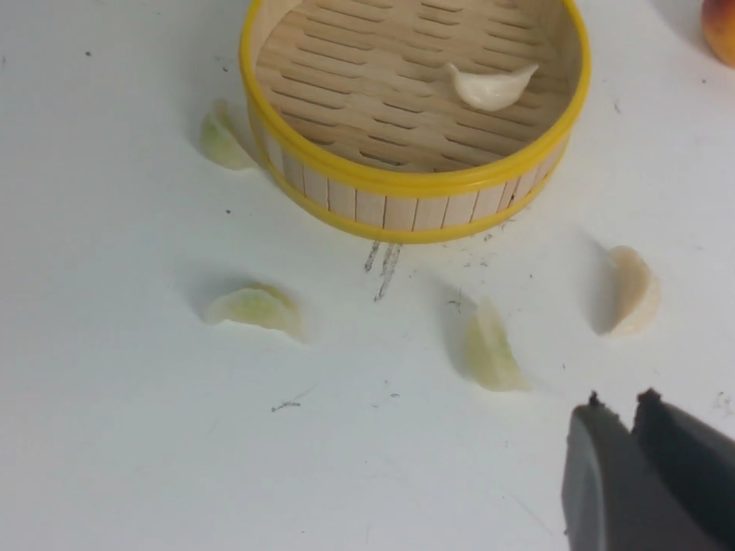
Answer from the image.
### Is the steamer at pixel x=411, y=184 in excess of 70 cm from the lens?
no

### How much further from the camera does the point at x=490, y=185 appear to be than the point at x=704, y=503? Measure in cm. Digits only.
32.4

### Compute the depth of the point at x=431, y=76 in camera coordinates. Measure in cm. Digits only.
48.0

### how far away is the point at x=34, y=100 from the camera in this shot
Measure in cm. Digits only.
50.0

